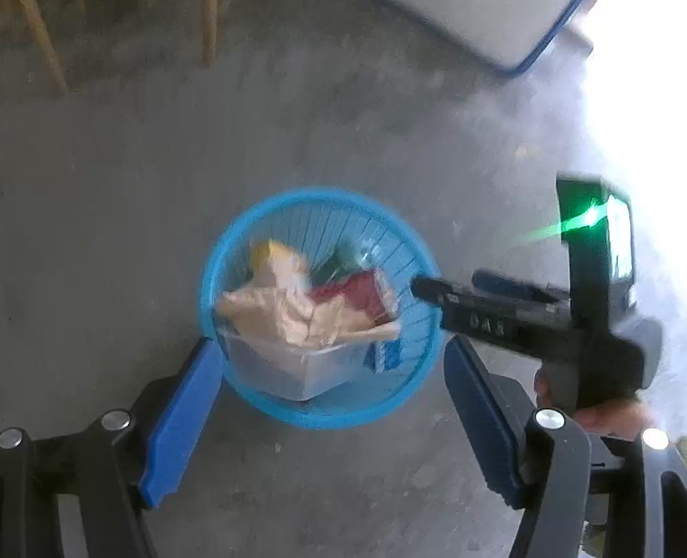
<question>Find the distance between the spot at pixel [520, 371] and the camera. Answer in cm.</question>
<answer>Roughly 64.8cm from the viewpoint.</answer>
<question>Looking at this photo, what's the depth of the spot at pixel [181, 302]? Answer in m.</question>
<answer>0.558m from the camera.</answer>
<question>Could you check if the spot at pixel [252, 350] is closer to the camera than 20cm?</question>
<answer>No.</answer>
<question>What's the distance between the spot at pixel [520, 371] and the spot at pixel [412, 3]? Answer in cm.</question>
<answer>My estimate is 95.6cm.</answer>
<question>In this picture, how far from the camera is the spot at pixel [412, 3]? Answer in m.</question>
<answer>Roughly 0.875m.</answer>
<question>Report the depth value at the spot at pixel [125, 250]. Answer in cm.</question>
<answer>About 55.9cm.</answer>
